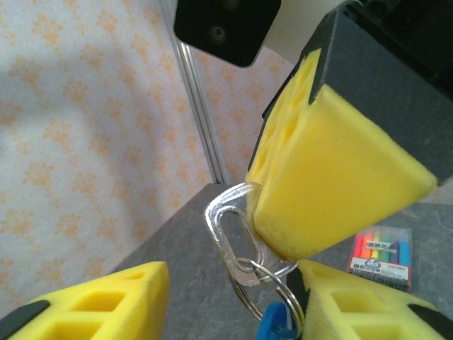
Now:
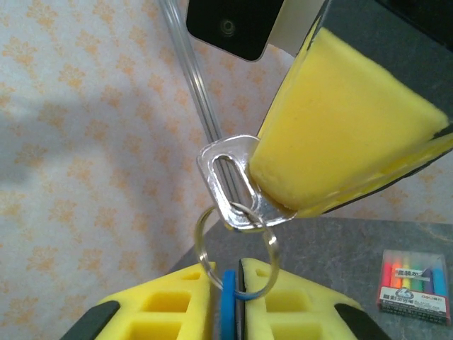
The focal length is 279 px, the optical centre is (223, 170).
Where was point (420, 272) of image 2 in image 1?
[388, 244]
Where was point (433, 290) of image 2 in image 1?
[398, 260]
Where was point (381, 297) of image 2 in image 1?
[352, 267]
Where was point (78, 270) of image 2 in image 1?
[56, 235]
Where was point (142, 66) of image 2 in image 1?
[126, 25]
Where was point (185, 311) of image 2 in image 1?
on the gripper
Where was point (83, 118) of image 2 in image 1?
[61, 77]
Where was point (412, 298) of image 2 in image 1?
[379, 267]
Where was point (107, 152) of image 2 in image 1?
[86, 115]
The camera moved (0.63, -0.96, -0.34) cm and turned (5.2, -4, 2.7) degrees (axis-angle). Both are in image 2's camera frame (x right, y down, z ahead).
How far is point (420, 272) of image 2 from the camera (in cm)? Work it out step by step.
In image 1: (388, 244)
Lens distortion: small
With the camera's turn undone = (388, 244) rotated by (-5.2, 4, -2.7) degrees = (425, 267)
Parallax in x = 425 − 420 = 5 px, too small to triangulate
Depth by eye ≈ 48.1 cm
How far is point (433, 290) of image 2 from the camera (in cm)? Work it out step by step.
In image 1: (398, 260)
Lens distortion: small
With the camera's turn undone = (398, 260) rotated by (-5.2, 4, -2.7) degrees = (438, 285)
Parallax in x = 438 − 433 = 5 px, too small to triangulate
Depth by eye ≈ 44.4 cm
